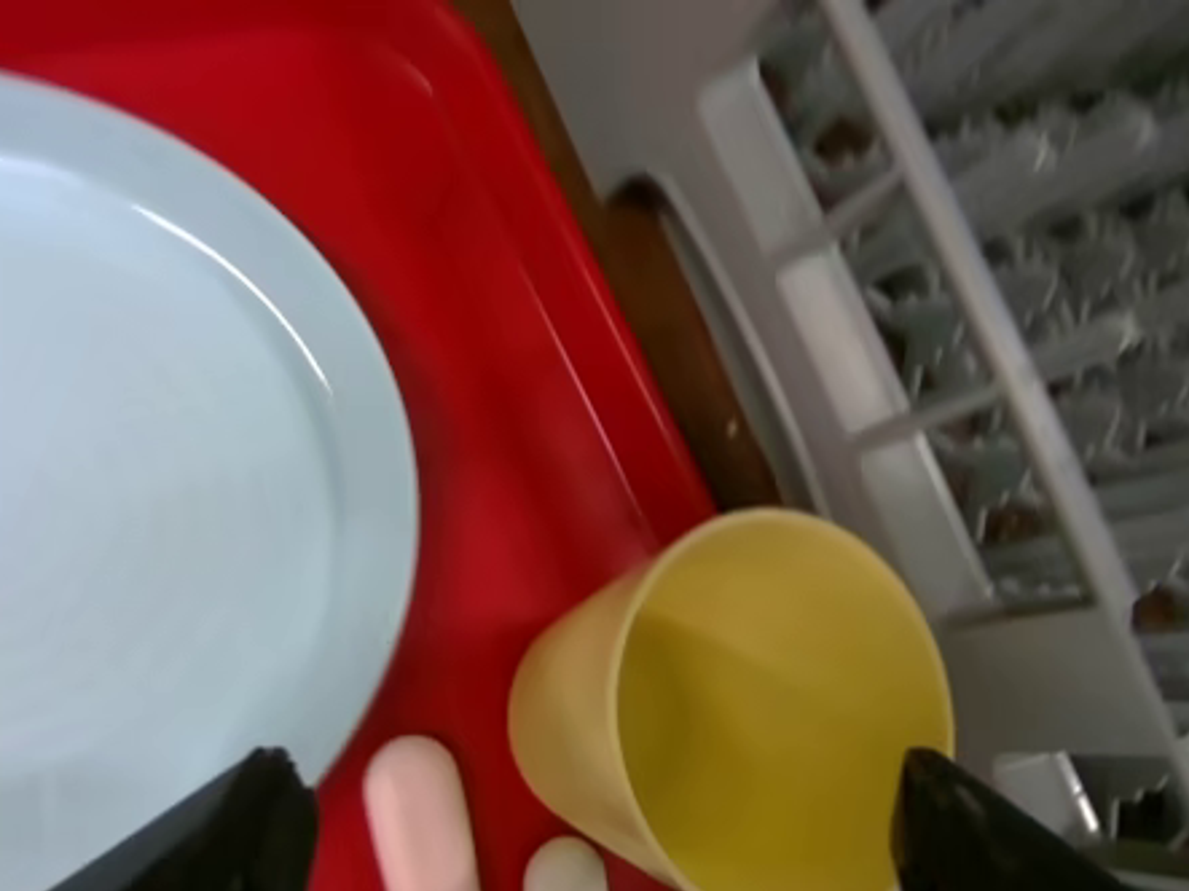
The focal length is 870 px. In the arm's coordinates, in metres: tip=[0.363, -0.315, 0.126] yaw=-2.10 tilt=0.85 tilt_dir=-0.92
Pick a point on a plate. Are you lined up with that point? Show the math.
Plate: at (81, 497)
Where the gripper would land, going straight down: (389, 773)
Error right in the picture ≈ -0.072 m
Error up in the picture ≈ 0.056 m
Picture right, in the arm's axes = (cos(yaw), sin(yaw)) = (cos(-2.10), sin(-2.10)) = (-0.505, -0.863)
Picture up, in the arm's axes = (-sin(yaw), cos(yaw)) = (0.863, -0.505)
Move = error right × picture right + error up × picture up = -0.072 × (-0.505, -0.863) + 0.056 × (0.863, -0.505) = (0.085, 0.034) m
Target = tip + move = (0.363, -0.315) + (0.085, 0.034) = (0.448, -0.281) m
Length of the move = √(0.085² + 0.034²) = 0.092 m
Lined up (within 0.02 m)? 0.092 ≥ 0.02, so no
